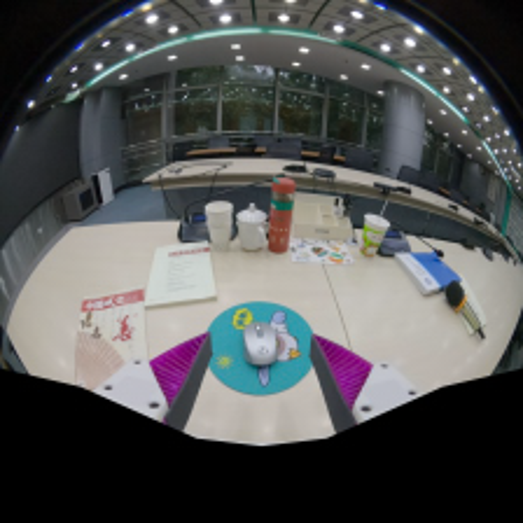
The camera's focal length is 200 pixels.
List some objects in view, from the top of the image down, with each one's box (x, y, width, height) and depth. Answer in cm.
red thermos bottle: [269, 177, 28, 75]; 52.6 cm
beige storage box: [292, 191, 61, 49]; 72.6 cm
white teapot: [236, 203, 33, 47]; 57.3 cm
white paper cup: [360, 215, 30, 42]; 55.8 cm
white paper cup: [208, 224, 23, 26]; 59.8 cm
colorful sticker sheet: [290, 238, 65, 26]; 65.3 cm
paper notebook: [145, 243, 72, 63]; 52.0 cm
paper notebook: [395, 252, 67, 42]; 54.3 cm
red and white booklet: [75, 290, 72, 100]; 35.2 cm
teal round mouse pad: [210, 301, 103, 94]; 33.7 cm
silver computer mouse: [243, 322, 35, 45]; 35.2 cm

